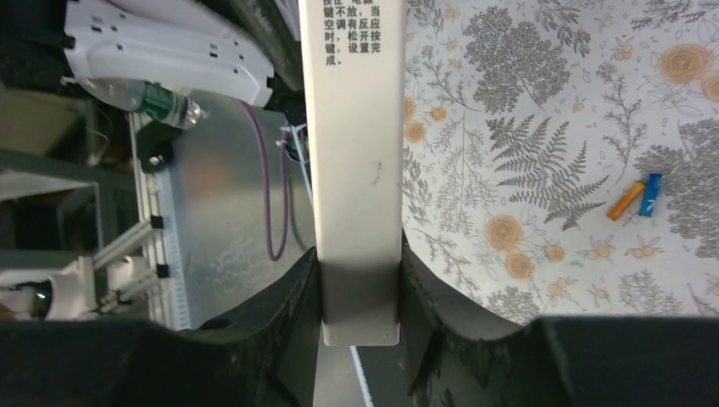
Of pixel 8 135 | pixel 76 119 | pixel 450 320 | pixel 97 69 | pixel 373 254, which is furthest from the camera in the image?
pixel 76 119

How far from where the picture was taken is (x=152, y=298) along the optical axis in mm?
756

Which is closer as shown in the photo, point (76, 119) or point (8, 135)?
point (8, 135)

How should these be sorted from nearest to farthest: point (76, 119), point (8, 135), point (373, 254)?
point (373, 254) → point (8, 135) → point (76, 119)

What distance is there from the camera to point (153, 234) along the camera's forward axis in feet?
2.53

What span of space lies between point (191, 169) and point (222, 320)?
74.9 centimetres

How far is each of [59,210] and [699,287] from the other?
9.003 ft

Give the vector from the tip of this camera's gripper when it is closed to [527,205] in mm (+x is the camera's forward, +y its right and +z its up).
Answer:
(262, 186, 21)

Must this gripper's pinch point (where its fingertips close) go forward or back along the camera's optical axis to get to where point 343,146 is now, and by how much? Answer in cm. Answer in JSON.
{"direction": "back", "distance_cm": 4.1}

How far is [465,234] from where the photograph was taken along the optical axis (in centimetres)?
44.4

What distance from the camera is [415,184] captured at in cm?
48.5

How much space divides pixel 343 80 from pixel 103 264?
97.3 cm

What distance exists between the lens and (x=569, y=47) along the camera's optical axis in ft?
1.34

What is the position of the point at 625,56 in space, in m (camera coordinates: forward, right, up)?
(0.381, 0.276, 0.159)

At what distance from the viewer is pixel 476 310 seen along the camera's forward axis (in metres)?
0.08

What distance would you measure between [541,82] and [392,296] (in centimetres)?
39.1

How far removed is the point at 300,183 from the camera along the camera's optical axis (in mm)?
586

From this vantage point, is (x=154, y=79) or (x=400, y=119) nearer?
(x=400, y=119)

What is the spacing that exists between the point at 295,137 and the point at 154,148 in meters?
0.39

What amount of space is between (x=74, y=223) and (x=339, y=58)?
2.58 m

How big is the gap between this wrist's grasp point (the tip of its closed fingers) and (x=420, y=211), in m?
0.34

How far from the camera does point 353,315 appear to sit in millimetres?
135

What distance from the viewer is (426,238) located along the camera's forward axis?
0.47 meters

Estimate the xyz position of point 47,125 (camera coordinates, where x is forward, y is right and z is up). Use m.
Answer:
(2.190, -1.909, 0.499)

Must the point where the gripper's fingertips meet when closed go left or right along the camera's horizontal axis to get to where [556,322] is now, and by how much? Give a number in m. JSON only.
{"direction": "right", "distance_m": 0.019}

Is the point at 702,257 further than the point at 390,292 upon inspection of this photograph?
Yes

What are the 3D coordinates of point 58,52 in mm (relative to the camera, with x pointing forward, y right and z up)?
(334, -280, 142)
